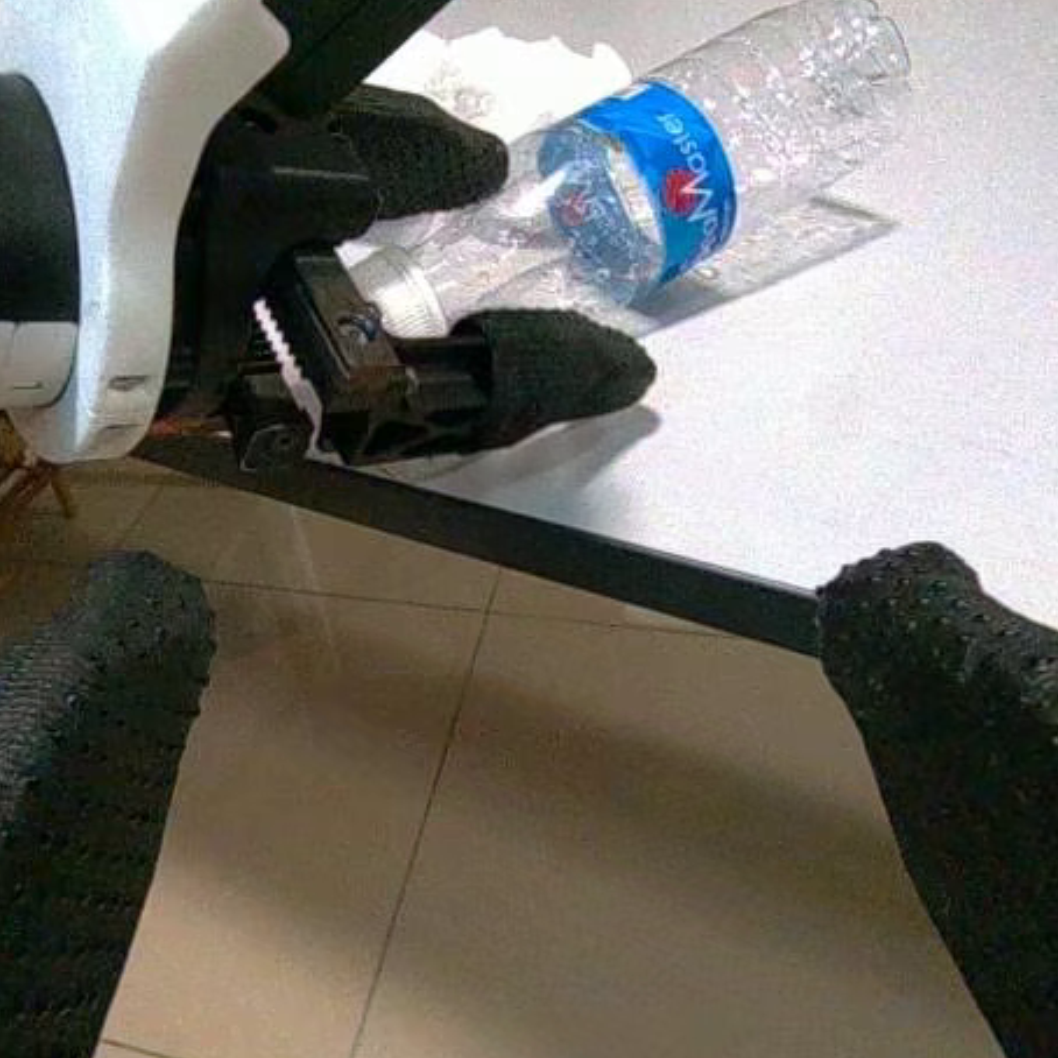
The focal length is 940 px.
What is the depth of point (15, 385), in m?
0.134
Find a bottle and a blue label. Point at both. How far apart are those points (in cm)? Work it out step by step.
Bottle: pixel (630, 192), depth ~ 21.7 cm
Blue label: pixel (676, 152), depth ~ 21.9 cm
Gap in the image plane ~ 1.5 cm
Depth gap = 21.9 - 21.7 = 0.2 cm
Total distance = sqrt(gap in the image plane**2 + depth gap**2) = sqrt(1.5**2 + 0.2**2) = 1.5 cm
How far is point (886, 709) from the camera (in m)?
0.088
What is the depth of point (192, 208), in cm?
13.2
